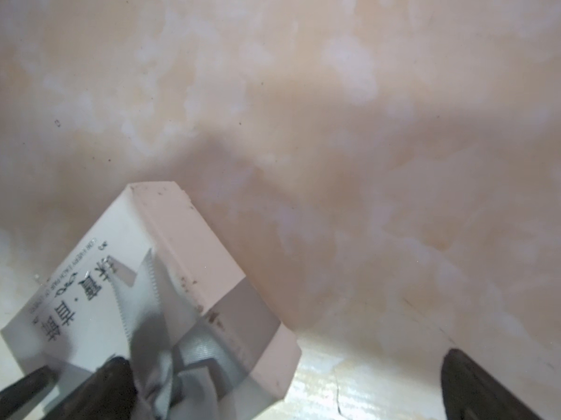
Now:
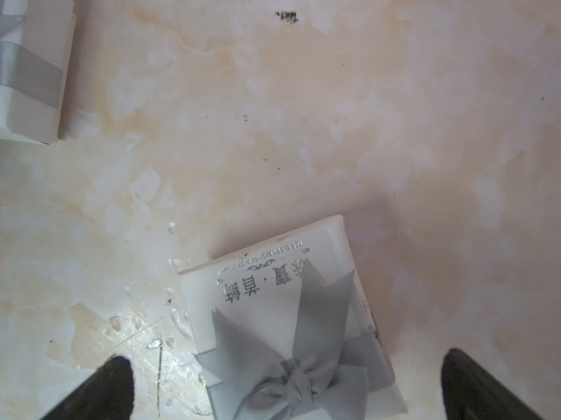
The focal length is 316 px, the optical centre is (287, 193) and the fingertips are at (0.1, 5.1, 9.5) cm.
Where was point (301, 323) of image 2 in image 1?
[127, 335]
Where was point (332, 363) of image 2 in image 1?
[168, 374]
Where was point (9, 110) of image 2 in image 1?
out of view
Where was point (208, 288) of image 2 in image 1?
[29, 336]
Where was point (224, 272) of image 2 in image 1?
[36, 310]
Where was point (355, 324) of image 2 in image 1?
[185, 311]
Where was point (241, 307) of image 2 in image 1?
[65, 341]
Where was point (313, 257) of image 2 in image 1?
[114, 249]
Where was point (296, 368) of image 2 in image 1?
[139, 392]
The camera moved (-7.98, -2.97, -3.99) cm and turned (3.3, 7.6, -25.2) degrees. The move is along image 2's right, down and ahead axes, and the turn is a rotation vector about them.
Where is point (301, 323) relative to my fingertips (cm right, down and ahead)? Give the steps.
Match in image 1: (127, 335)
Lens distortion: small
Corrected for the turn = (127, 335) rotated by (-3.3, -7.6, 25.2) degrees = (10, 269)
Disparity in x = 10 - 301 = -291 px
Pixels from centre = 10 - 287 = -277 px
Depth = (focal length × move right - pixels from centre × move ahead) / disparity = (316 × (-7.98) - (-277) × (-3.99)) / (-291) = (-2521.68 - 1105.23) / (-291) = -3626.91 / (-291) = 12.5 cm
Right of the camera ≈ 0.6 cm
Down from the camera ≈ 4.8 cm
Offset = (right, down, depth) - fingertips = (0.6, 4.8, 12.5) - (0.1, 5.1, 9.5) = (0.5, -0.3, 3.0) cm
Between the fingers? no
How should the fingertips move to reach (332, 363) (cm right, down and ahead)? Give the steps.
Match in image 1: (168, 374)
Lens distortion: small
Corrected for the turn = (168, 374) rotated by (-3.3, -7.6, 25.2) degrees = (34, 328)
Disparity in x = 34 - 332 = -298 px
Pixels from centre = 34 - 287 = -253 px
Depth = (focal length × move right - pixels from centre × move ahead) / disparity = (316 × (-7.98) - (-253) × (-3.99)) / (-298) = (-2521.68 - 1009.47) / (-298) = -3531.15 / (-298) = 11.8 cm
Right of the camera ≈ 1.7 cm
Down from the camera ≈ 6.0 cm
Offset = (right, down, depth) - fingertips = (1.7, 6.0, 11.8) - (0.1, 5.1, 9.5) = (1.6, 0.9, 2.3) cm
Between the fingers? no
